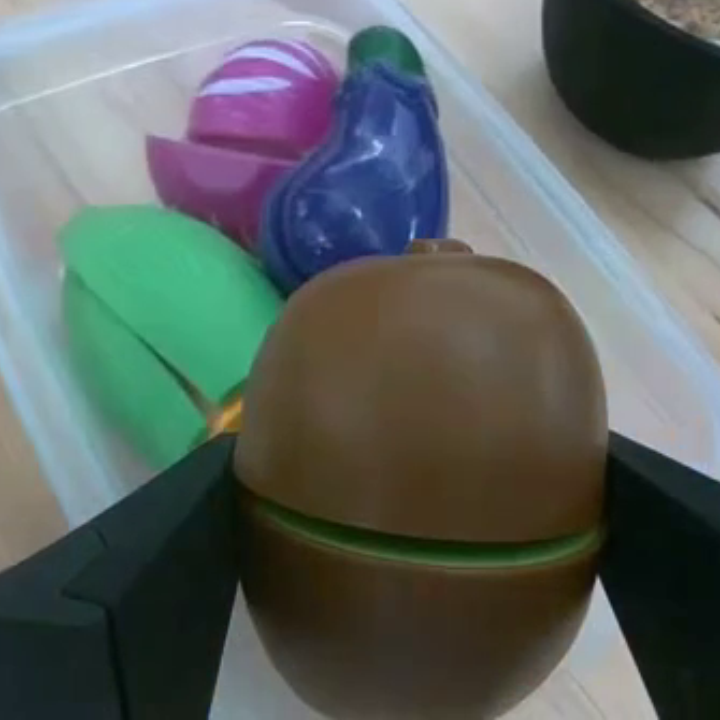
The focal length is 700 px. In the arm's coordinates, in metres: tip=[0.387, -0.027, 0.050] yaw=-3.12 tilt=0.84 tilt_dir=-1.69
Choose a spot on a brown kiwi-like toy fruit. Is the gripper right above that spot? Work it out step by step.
Brown kiwi-like toy fruit: pixel (422, 473)
Going straight down, the gripper lands at: (414, 457)
Gap right in the picture ≈ -0.006 m
Gap up in the picture ≈ -0.011 m
Picture right, in the arm's axes = (cos(yaw), sin(yaw)) = (cos(-3.12), sin(-3.12)) = (-1.000, -0.022)
Picture up, in the arm's axes = (-sin(yaw), cos(yaw)) = (0.022, -1.000)
Move = gap right × picture right + gap up × picture up = -0.006 × (-1.000, -0.022) + (-0.011) × (0.022, -1.000) = (0.006, 0.011) m
New position = tip + move = (0.387, -0.027) + (0.006, 0.011) = (0.393, -0.016) m
Distance to move = √(0.006² + 0.011²) = 0.013 m
Lined up (within 0.02 m)? 0.013 < 0.02, so yes
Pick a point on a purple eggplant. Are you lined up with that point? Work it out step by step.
Purple eggplant: pixel (355, 162)
Going straight down, the gripper lands at: (414, 457)
Gap right in the picture ≈ -0.008 m
Gap up in the picture ≈ 0.063 m
Picture right, in the arm's axes = (cos(yaw), sin(yaw)) = (cos(-3.12), sin(-3.12)) = (-1.000, -0.022)
Picture up, in the arm's axes = (-sin(yaw), cos(yaw)) = (0.022, -1.000)
Move = gap right × picture right + gap up × picture up = -0.008 × (-1.000, -0.022) + 0.063 × (0.022, -1.000) = (0.009, -0.063) m
New position = tip + move = (0.387, -0.027) + (0.009, -0.063) = (0.396, -0.090) m
Distance to move = √(0.009² + (-0.063)²) = 0.064 m
Lined up (within 0.02 m)? 0.064 ≥ 0.02, so no
